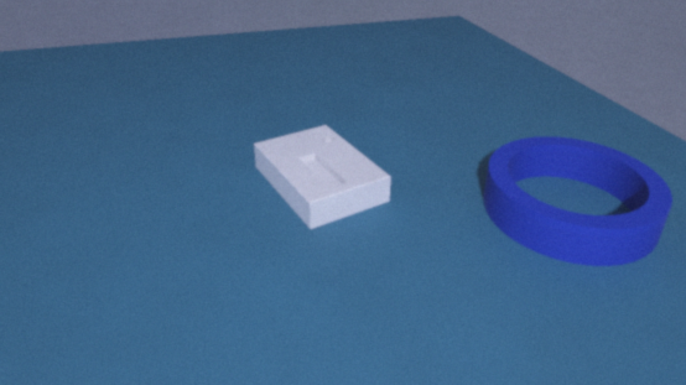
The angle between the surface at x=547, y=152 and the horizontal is 90°.
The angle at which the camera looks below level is 34°.
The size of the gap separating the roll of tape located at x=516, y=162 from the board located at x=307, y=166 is 0.057 m.
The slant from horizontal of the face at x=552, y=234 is 90°.
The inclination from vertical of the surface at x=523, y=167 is 0°.
